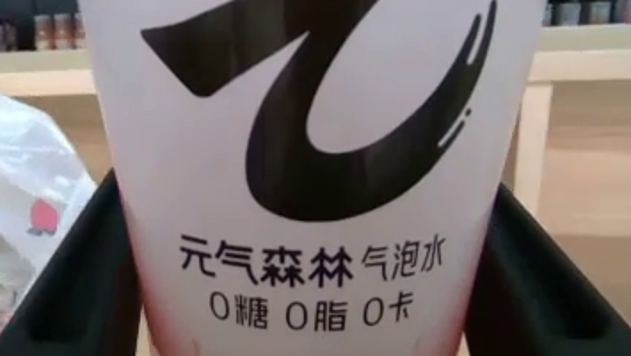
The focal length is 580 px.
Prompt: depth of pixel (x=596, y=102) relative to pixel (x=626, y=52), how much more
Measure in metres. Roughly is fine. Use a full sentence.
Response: The extra depth of pixel (x=596, y=102) over pixel (x=626, y=52) is 0.08 m.

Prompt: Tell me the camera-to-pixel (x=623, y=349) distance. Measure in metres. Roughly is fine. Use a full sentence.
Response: Along the camera's viewing axis, pixel (x=623, y=349) is 0.08 m out.

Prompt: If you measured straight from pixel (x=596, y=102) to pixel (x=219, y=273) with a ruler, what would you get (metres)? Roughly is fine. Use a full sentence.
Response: The actual distance between pixel (x=596, y=102) and pixel (x=219, y=273) is close to 0.44 m.

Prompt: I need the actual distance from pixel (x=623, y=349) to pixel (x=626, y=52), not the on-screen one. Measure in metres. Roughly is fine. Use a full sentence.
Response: Taking depth into account, pixel (x=623, y=349) and pixel (x=626, y=52) are 0.35 m apart.

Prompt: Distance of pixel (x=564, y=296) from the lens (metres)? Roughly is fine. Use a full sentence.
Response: The estimated depth of pixel (x=564, y=296) from the camera is 0.09 m.

